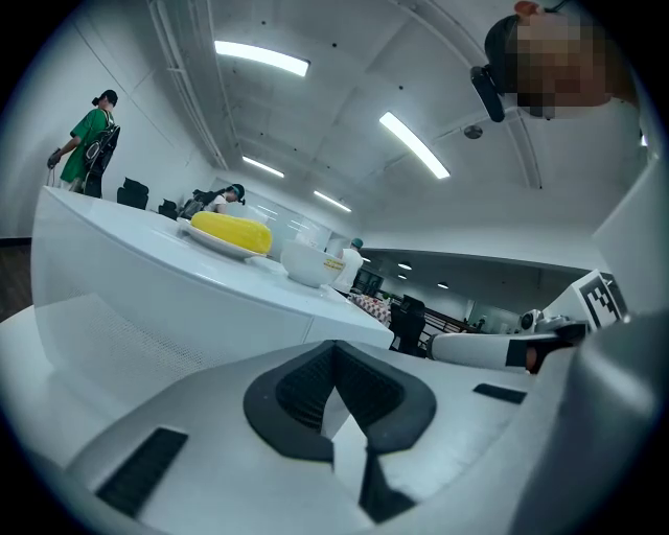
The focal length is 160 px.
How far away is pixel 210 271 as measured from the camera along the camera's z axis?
11.6cm

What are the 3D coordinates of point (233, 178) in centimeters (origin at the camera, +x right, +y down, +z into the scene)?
(-327.6, -284.4, 427.9)

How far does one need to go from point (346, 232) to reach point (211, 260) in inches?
218.56

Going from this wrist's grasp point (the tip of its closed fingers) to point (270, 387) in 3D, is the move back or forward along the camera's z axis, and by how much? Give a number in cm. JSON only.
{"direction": "back", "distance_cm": 5.3}

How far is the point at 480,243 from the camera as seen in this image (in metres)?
2.186

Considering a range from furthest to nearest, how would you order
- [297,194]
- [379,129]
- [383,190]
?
[297,194] → [383,190] → [379,129]

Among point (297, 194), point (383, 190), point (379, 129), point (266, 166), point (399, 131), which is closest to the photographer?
point (399, 131)

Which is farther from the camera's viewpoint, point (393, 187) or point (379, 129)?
point (393, 187)

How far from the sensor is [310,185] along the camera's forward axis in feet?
16.870

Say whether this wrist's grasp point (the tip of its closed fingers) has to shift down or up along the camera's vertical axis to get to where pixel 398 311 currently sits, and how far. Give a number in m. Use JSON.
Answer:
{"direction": "down", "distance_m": 0.511}

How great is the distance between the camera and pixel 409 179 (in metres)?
3.306

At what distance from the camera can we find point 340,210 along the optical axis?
5.445m

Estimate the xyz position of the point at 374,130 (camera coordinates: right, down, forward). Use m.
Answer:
(0.775, -2.568, 2.414)

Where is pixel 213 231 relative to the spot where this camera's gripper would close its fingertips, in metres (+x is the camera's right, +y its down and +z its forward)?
(-0.178, -0.101, 0.080)

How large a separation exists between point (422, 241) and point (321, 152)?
341.5 cm

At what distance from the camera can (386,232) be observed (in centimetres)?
437.2

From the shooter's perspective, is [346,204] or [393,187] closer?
[393,187]

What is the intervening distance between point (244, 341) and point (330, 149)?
14.621ft

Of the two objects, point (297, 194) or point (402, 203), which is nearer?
point (402, 203)

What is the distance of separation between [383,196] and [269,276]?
5.067 m

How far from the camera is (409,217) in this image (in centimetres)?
372.2

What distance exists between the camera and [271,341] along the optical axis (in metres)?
0.128

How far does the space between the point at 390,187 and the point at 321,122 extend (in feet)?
7.843

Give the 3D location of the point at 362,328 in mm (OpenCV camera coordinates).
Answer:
(26, 59, 138)

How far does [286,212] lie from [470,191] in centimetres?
497.7

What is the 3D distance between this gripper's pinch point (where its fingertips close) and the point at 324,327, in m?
0.023

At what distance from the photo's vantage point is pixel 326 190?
5.079 meters
